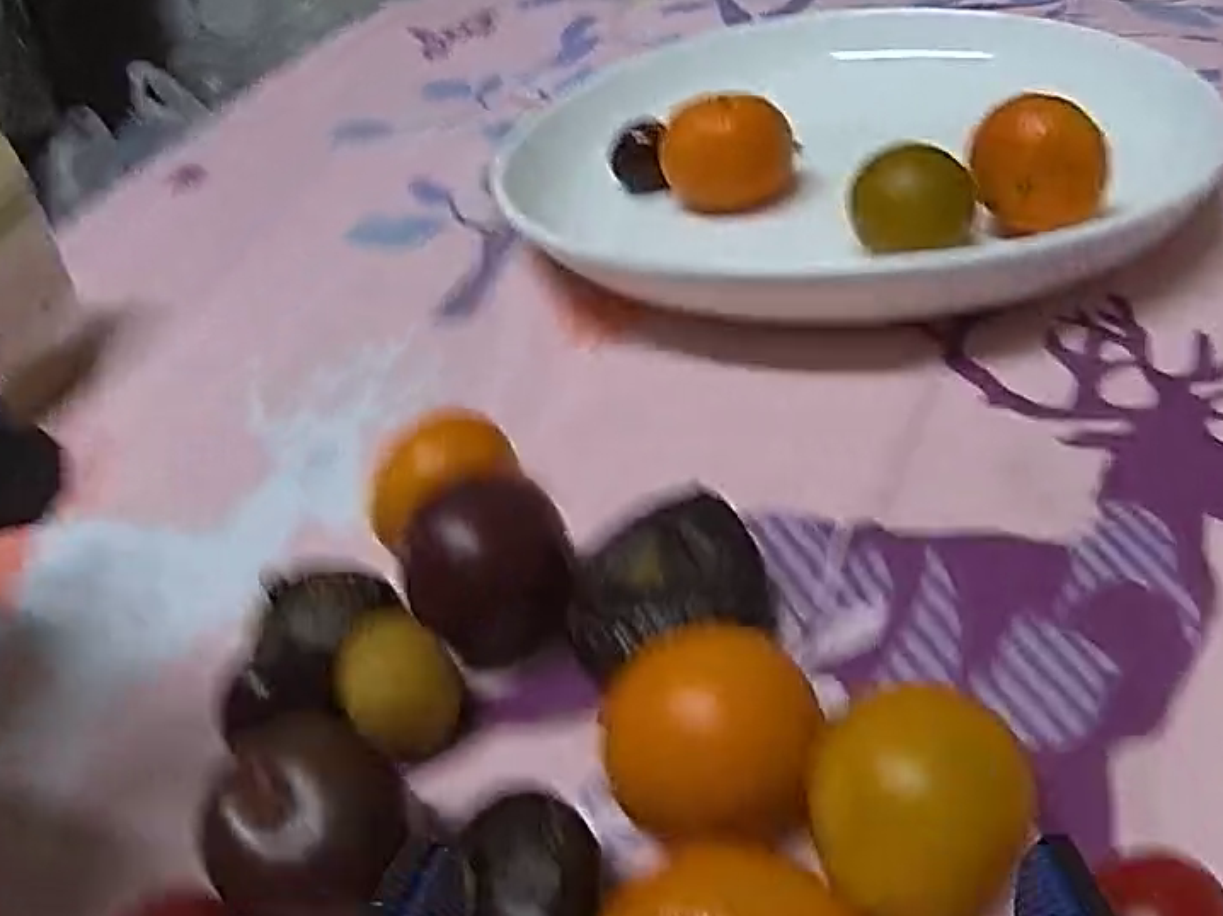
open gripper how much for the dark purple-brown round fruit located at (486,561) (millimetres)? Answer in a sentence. A gripper closing on the dark purple-brown round fruit located at (486,561) needs an opening of about 35 millimeters.
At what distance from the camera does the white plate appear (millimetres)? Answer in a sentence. Along the camera's viewing axis, the white plate is 399 millimeters out.
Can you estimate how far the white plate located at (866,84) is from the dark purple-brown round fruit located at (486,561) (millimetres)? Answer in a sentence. Measured in 3D, the distance from the dark purple-brown round fruit located at (486,561) to the white plate located at (866,84) is 300 millimeters.
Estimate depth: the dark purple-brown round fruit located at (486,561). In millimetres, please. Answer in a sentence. The image puts the dark purple-brown round fruit located at (486,561) at a depth of 204 millimeters.
